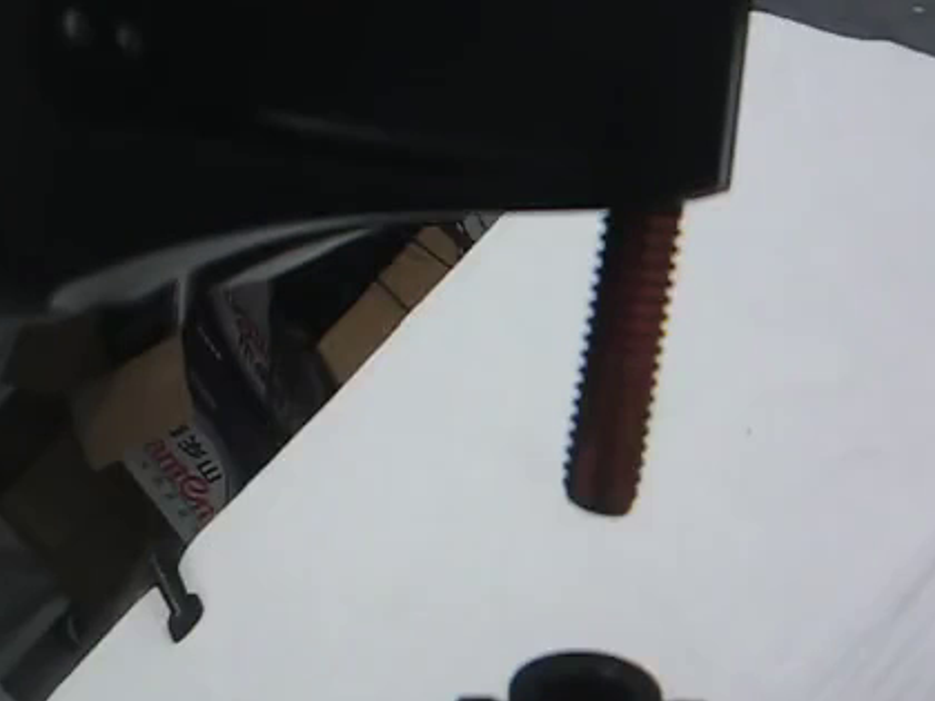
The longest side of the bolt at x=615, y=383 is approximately 3.2cm.
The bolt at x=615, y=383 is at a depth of 11.7cm.
